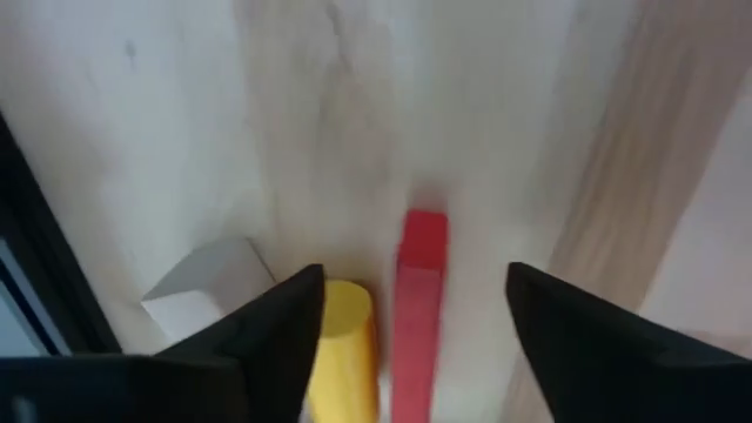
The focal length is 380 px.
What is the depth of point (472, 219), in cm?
12.1
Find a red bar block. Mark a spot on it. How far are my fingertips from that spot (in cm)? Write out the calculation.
Where the fingertips would meet: pixel (415, 282), depth ≈ 11.0 cm
Red bar block: pixel (421, 257), depth ≈ 10.2 cm
Ahead = object depth - fingertip depth = 10.2 - 11.0 = -0.8 cm
Right of the fingertips ≈ 0.1 cm
Down from the fingertips ≈ -0.8 cm
Distance = sqrt(ahead^2 + right^2 + down^2) = sqrt((-0.8)^2 + 0.1^2 + (-0.8)^2) = 1.1 cm
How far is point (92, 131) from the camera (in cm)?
13.1
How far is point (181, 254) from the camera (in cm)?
15.2
